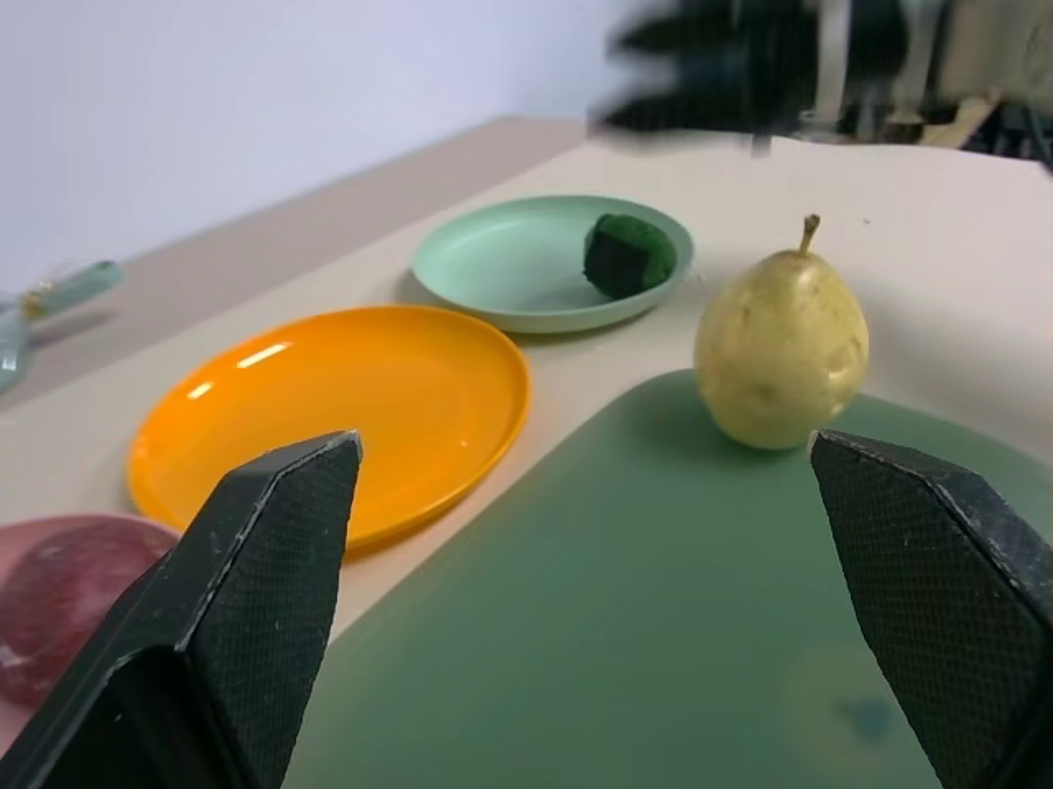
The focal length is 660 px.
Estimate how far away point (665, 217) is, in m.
0.48
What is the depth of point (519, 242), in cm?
51.9
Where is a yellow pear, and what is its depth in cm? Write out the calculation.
Pixel: (783, 337)
Edge pixels: (711, 411), (851, 292)
Size in pixels = sqrt((851 - 711)**2 + (411 - 292)**2) = 184 px
Actual size ~ 7.3 cm
Distance from the camera = focal length * actual size / size in pixels = 660 * 7.3 / 184 = 26.2 cm
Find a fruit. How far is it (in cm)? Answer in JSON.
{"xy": [60, 590], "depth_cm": 20.6}
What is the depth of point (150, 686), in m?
0.06
